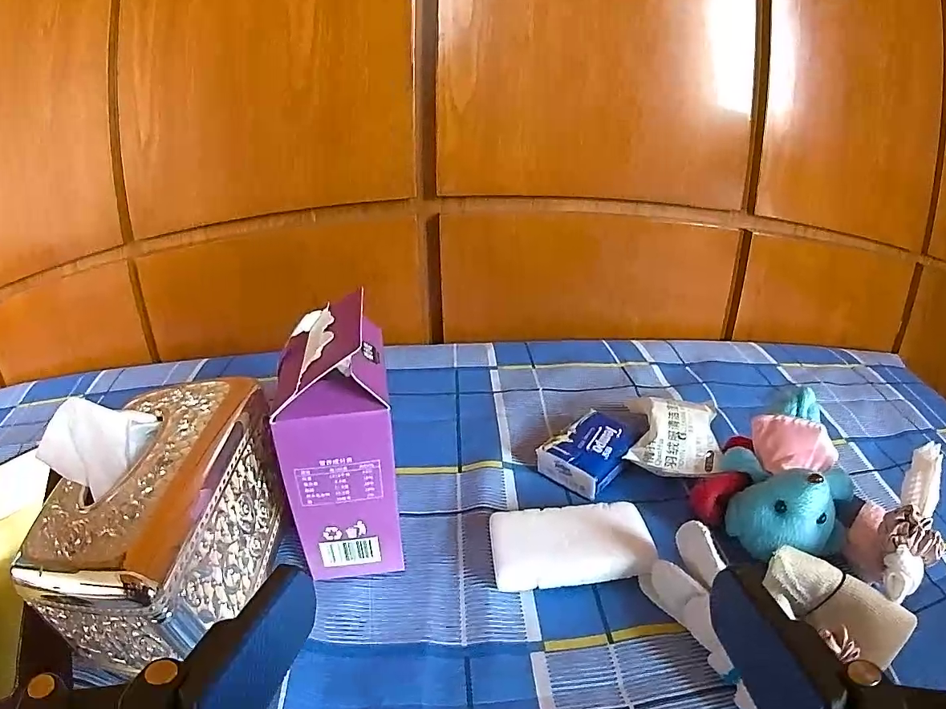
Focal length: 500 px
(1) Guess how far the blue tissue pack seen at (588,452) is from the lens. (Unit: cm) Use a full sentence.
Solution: In this image, the depth of the blue tissue pack seen at (588,452) is roughly 35.8 cm.
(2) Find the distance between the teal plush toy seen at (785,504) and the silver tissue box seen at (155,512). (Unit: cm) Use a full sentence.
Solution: The segment joining the teal plush toy seen at (785,504) and the silver tissue box seen at (155,512) has a length of 34.1 cm.
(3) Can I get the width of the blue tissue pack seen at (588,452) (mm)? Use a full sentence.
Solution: In reality, the blue tissue pack seen at (588,452) is 53 mm wide.
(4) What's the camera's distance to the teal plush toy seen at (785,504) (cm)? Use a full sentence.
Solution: In camera coordinates, the teal plush toy seen at (785,504) has a depth of 27.2 cm.
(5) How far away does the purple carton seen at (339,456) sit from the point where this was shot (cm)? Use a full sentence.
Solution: The purple carton seen at (339,456) lies at roughly 23.0 cm from the camera.
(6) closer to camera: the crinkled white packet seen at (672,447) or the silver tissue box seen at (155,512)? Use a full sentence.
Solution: For the crinkled white packet seen at (672,447) versus the silver tissue box seen at (155,512), closer to the camera is the silver tissue box.
